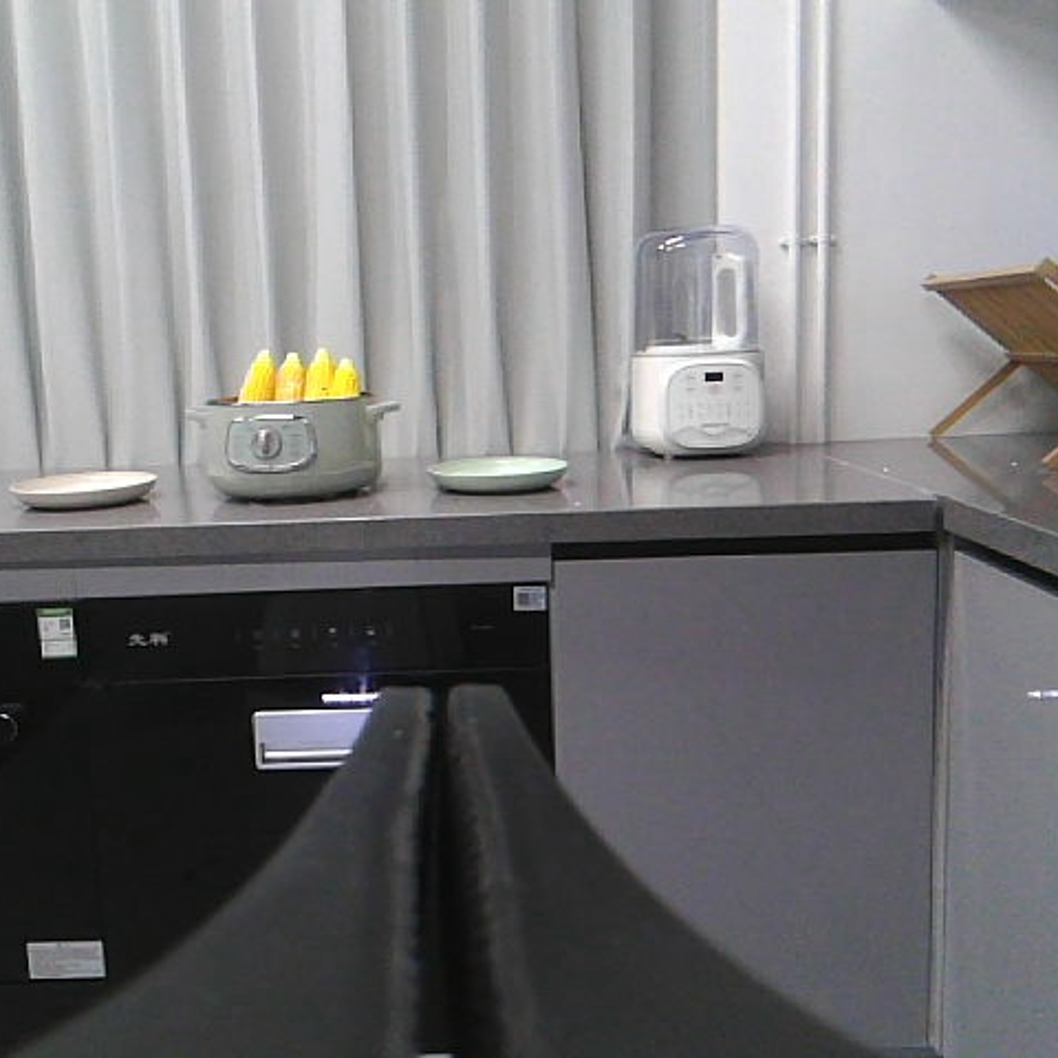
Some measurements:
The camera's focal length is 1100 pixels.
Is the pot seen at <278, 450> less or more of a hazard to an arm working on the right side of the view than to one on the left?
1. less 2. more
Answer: 1
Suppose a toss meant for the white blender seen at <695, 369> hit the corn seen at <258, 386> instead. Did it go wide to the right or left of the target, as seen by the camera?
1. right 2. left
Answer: 2
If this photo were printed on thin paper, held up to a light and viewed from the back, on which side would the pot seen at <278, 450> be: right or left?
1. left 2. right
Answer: 2
